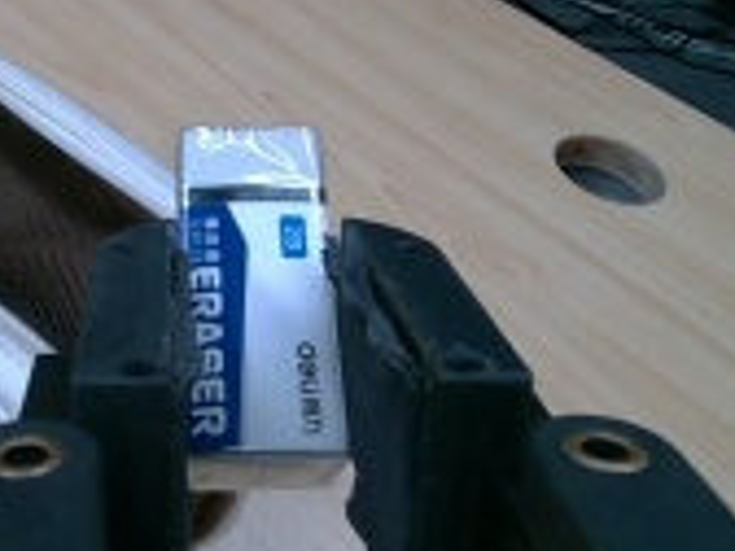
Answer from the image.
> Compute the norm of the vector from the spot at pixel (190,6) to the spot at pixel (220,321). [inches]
They're about 15.8in apart.
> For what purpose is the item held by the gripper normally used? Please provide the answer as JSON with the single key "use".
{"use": "removing pencil marks from paper"}
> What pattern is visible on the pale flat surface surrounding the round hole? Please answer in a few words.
A light wood grain
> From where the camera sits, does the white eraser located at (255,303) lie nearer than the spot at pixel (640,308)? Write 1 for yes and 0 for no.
1
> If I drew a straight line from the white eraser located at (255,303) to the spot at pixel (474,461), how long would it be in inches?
1.4in
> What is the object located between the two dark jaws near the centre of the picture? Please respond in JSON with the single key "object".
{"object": "eraser"}
